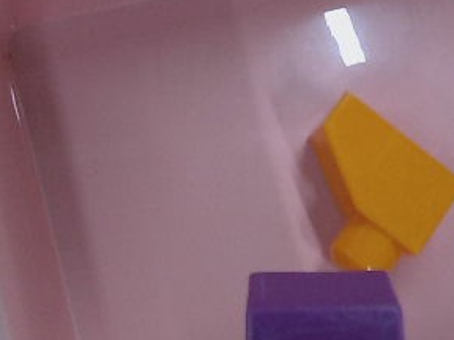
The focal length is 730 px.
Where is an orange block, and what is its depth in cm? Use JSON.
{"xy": [394, 191], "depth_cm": 30.2}
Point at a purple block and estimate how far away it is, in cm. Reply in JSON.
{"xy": [325, 331], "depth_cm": 13.1}
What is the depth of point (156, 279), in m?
0.311
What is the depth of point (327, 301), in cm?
13.5
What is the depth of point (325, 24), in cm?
34.8
